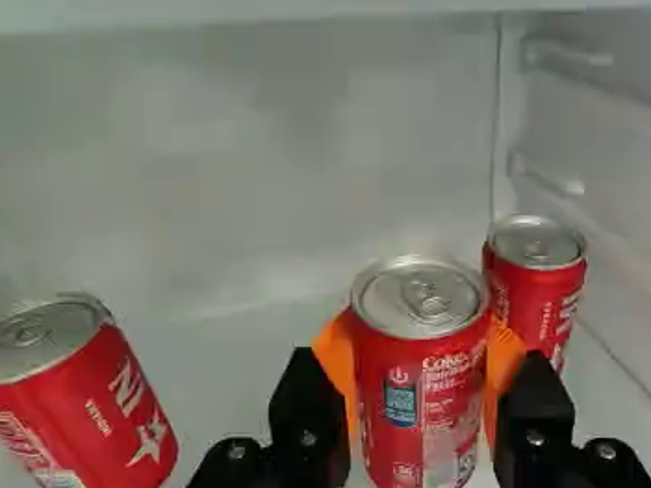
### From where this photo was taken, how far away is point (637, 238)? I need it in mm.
I'd say 230 mm.

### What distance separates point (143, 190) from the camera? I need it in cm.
I'd say 34.3 cm.

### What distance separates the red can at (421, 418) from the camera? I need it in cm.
Approximately 16.3 cm.

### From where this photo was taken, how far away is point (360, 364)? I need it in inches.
The depth is 6.5 in.

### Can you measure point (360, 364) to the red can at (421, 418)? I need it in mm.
Somewhere around 32 mm.

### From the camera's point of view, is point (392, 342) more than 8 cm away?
yes

